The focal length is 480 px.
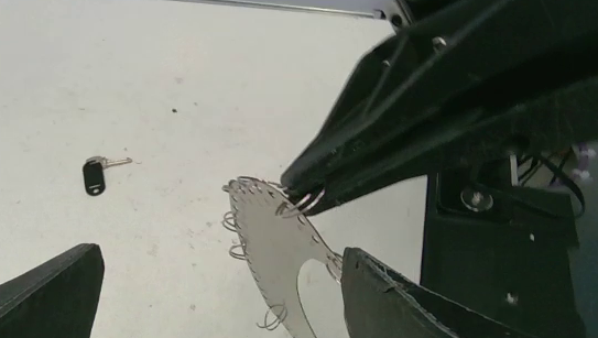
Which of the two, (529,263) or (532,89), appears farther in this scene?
(529,263)

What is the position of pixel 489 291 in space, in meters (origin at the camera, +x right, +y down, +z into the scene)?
(0.167, 0.109, 0.438)

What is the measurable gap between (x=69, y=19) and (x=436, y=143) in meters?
0.711

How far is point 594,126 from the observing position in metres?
0.161

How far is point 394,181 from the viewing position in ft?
0.608

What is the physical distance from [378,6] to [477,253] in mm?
464

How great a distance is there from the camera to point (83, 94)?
604 mm

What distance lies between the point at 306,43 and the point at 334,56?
46 mm

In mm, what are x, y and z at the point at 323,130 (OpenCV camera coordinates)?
(10, -16, 210)

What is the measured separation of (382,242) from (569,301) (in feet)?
0.535

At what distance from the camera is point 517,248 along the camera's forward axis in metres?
0.468

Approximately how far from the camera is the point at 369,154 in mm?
186

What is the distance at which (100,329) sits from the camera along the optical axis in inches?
15.68

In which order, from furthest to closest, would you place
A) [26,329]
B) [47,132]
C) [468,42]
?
[47,132] > [468,42] > [26,329]

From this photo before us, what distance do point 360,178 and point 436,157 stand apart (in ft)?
0.091

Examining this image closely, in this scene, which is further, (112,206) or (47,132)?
(47,132)

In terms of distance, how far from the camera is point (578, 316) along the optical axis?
0.427m

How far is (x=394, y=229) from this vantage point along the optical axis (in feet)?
1.584

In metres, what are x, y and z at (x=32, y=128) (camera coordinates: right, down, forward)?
(-0.332, -0.052, 0.560)

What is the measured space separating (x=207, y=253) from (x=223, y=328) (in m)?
0.078

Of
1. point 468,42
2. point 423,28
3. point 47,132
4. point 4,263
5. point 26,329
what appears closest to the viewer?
point 26,329

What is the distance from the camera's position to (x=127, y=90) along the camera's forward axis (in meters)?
0.608
